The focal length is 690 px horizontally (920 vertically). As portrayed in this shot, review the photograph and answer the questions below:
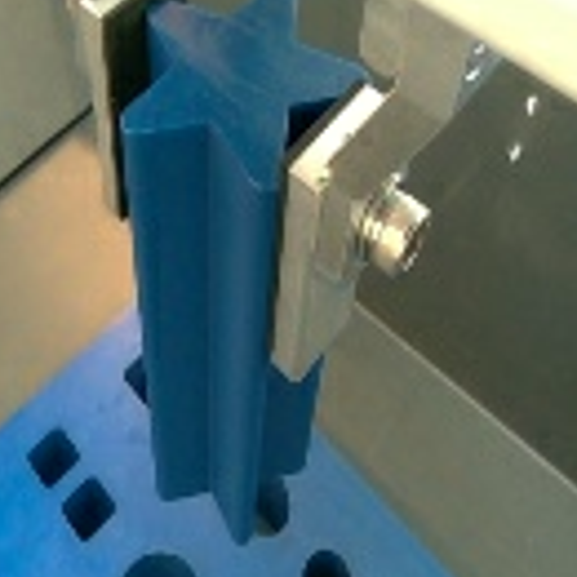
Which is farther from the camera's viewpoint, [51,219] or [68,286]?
[51,219]

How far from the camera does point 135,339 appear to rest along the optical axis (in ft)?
1.33

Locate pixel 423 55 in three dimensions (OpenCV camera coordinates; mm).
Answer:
(18, -24, 104)

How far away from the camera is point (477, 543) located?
0.41 m

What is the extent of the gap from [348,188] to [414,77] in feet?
0.05

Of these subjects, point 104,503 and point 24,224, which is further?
point 24,224

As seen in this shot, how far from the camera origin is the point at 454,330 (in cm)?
44.1

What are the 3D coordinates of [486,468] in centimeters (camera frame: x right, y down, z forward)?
(11.8, 8.2, 43.3)

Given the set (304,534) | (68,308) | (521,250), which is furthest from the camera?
(68,308)

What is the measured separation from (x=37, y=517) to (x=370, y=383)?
0.22m

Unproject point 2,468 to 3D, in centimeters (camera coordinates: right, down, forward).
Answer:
(-15.7, 7.3, 35.7)

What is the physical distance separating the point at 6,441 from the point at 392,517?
0.21 meters

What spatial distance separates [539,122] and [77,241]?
320mm

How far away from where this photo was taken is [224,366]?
0.477 ft

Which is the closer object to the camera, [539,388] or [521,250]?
[521,250]

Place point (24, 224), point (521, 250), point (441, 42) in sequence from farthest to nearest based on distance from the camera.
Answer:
point (24, 224), point (521, 250), point (441, 42)

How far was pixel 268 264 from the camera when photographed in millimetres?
120

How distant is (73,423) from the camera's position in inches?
14.72

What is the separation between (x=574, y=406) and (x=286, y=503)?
16.4cm

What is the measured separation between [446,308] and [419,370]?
0.04m

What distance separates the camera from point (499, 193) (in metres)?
0.37

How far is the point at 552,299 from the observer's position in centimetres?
38.1

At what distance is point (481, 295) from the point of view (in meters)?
0.41
